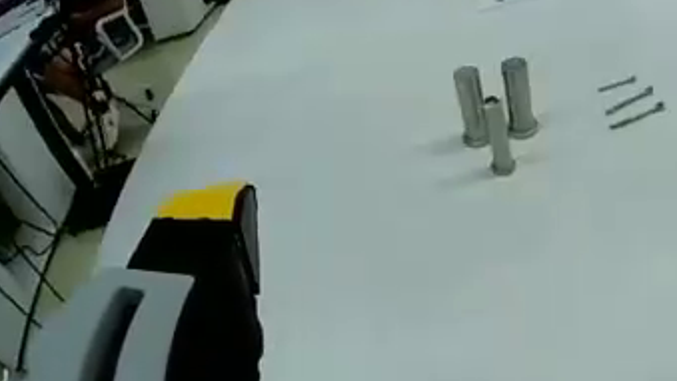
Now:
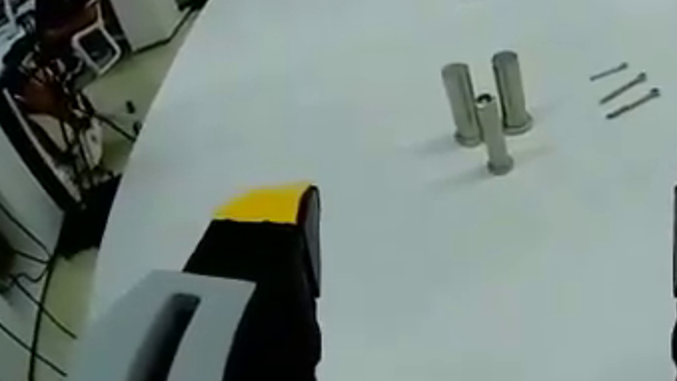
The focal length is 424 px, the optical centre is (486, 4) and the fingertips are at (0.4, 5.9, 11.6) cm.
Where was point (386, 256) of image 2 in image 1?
[386, 249]
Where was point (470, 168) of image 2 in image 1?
[475, 169]
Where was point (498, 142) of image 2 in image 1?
[502, 145]
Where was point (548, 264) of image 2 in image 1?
[544, 263]
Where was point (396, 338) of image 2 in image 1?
[389, 331]
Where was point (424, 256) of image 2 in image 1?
[423, 251]
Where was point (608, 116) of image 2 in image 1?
[611, 127]
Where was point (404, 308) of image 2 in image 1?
[400, 301]
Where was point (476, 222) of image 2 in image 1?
[476, 219]
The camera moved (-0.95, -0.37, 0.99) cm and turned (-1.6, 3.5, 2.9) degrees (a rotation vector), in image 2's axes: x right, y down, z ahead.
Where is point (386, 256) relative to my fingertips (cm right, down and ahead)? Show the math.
Match in image 1: (386, 249)
Lens distortion: too large to triangulate
Estimated depth ≈ 22.5 cm
Right of the camera ≈ -6.2 cm
Down from the camera ≈ 15.7 cm
Offset = (right, down, depth) - fingertips = (-6.2, 15.7, 22.5) - (0.4, 5.9, 11.6) = (-6.6, 9.8, 10.9) cm
Between the fingers? no
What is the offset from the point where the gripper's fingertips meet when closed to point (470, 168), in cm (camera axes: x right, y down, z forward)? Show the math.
Match in image 1: (475, 169)
Lens distortion: small
Corrected for the turn = (475, 169) rotated by (1.6, -3.5, -2.9) degrees = (457, 157)
Parallax in x = 457 - 470 = -13 px
Pixels from centre = 457 - 486 = -29 px
Depth = (focal length · move right - pixels from centre · move ahead) / parallax = (424 · (-0.95) - (-29) · 0.99) / (-13) = (-402.8 - (-28.71)) / (-13) = -374.09 / (-13) = 28.8 cm
Right of the camera ≈ -1.1 cm
Down from the camera ≈ 11.8 cm
Offset = (right, down, depth) - fingertips = (-1.1, 11.8, 28.8) - (0.4, 5.9, 11.6) = (-1.5, 5.9, 17.2) cm
Between the fingers? no
